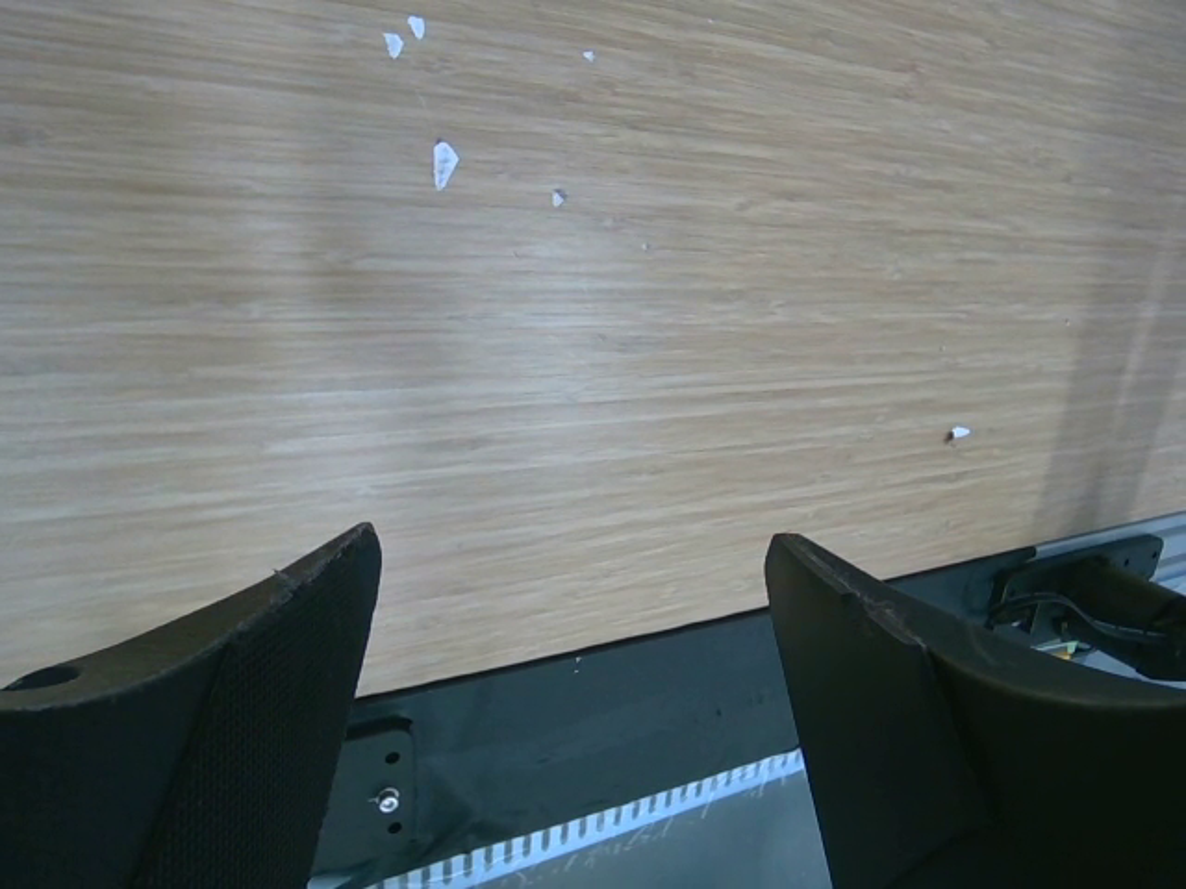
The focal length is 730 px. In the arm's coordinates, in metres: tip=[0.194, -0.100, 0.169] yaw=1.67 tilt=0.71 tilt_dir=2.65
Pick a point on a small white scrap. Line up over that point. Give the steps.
Small white scrap: pixel (447, 158)
Where the gripper would land: (405, 384)
Gap right in the picture ≈ 0.020 m
Gap up in the picture ≈ 0.083 m
Picture right, in the arm's axes = (cos(yaw), sin(yaw)) = (cos(1.67), sin(1.67)) = (-0.099, 0.995)
Picture up, in the arm's axes = (-sin(yaw), cos(yaw)) = (-0.995, -0.099)
Move = gap right × picture right + gap up × picture up = 0.020 × (-0.099, 0.995) + 0.083 × (-0.995, -0.099) = (-0.085, 0.012) m
New position = tip + move = (0.194, -0.100) + (-0.085, 0.012) = (0.109, -0.088) m
Distance to move = √((-0.085)² + 0.012²) = 0.086 m
Lined up to begin with (within 0.02 m)? 0.086 ≥ 0.02, so no
